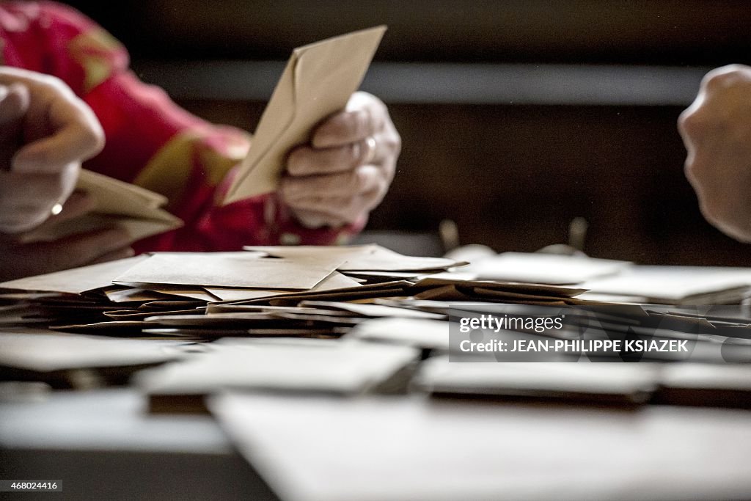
Give me the range from the camera to the folded envelope at pixel column 226, row 272.

21.0 inches

How far does the camera sit from the envelope at pixel column 303, row 104?

24.5 inches

Looking at this photo, what's the depth of the stack of paper at pixel column 276, row 370?

16.3 inches

For this image, determine the depth of pixel column 511, row 398.

15.9 inches

Between the envelope at pixel column 303, row 104 and the folded envelope at pixel column 226, row 272, how far is it?

5.5 inches

I'd like the distance from the camera to pixel column 593, row 347.

17.5 inches

Find the depth of pixel column 587, row 384.

15.9 inches

